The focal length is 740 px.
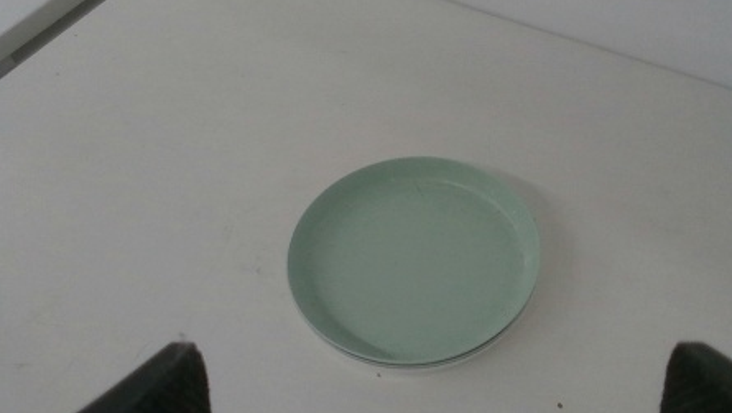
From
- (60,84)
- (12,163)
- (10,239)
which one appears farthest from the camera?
(60,84)

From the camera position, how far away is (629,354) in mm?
491

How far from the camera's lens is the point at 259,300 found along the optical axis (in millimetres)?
550

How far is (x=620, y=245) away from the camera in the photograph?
1.804ft

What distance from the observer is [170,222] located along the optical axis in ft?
2.000

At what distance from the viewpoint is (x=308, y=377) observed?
505mm

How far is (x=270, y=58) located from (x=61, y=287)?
0.301m

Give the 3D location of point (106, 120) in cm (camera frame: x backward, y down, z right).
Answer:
(-70.2, -8.0, -24.2)

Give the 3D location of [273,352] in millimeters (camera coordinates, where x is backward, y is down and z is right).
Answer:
(-521, 102, -64)

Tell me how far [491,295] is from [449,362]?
0.064 m

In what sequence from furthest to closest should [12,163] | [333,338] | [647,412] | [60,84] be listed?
[60,84], [12,163], [333,338], [647,412]

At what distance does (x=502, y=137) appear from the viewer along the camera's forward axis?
63.8 centimetres

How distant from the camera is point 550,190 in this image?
594 millimetres

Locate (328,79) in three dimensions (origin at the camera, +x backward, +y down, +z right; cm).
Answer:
(-71.4, -12.2, -3.6)

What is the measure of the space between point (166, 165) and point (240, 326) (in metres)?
0.189

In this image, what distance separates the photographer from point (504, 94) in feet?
2.212

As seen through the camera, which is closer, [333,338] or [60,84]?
[333,338]

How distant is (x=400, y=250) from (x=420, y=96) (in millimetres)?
183

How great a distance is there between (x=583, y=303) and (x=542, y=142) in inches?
6.47

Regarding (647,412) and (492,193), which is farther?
(492,193)

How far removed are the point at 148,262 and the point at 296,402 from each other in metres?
0.175

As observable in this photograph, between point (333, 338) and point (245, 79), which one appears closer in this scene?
point (333, 338)

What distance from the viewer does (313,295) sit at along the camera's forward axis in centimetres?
54.1
